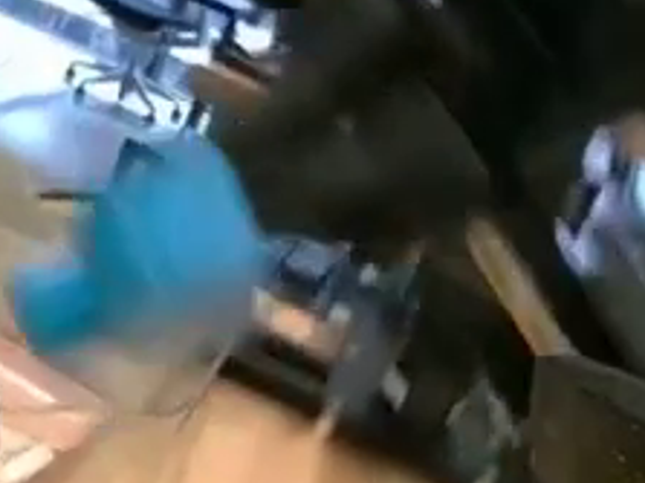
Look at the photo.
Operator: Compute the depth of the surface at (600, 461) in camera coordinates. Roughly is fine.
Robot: Roughly 10 centimeters.
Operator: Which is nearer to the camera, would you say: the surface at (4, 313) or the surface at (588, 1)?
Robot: That's the surface at (588, 1).
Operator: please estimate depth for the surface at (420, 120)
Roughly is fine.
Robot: Somewhere near 23 centimeters.
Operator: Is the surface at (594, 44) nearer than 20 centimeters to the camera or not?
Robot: No.
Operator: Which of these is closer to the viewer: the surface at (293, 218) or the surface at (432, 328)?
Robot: Closer: the surface at (293, 218)
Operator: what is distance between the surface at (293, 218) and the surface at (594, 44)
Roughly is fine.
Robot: Just about 8 centimeters.
